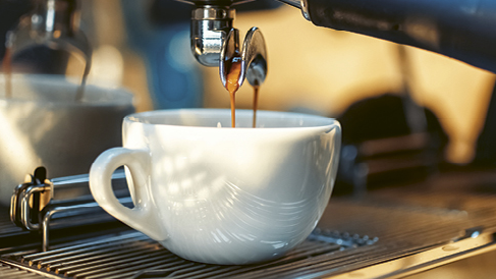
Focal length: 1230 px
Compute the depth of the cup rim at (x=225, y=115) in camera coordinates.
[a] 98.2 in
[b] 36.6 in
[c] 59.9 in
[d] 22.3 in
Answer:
[d] 22.3 in
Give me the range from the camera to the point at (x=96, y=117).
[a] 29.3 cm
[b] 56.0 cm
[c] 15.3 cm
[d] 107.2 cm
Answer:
[b] 56.0 cm
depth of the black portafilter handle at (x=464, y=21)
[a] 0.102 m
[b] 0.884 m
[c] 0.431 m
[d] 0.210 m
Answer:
[c] 0.431 m
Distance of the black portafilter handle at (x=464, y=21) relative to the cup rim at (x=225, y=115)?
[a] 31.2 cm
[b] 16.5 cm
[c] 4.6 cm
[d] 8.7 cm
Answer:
[b] 16.5 cm
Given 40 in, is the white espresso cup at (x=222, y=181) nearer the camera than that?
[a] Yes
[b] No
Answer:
[a] Yes
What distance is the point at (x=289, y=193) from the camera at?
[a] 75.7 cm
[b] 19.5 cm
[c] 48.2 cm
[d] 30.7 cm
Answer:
[c] 48.2 cm
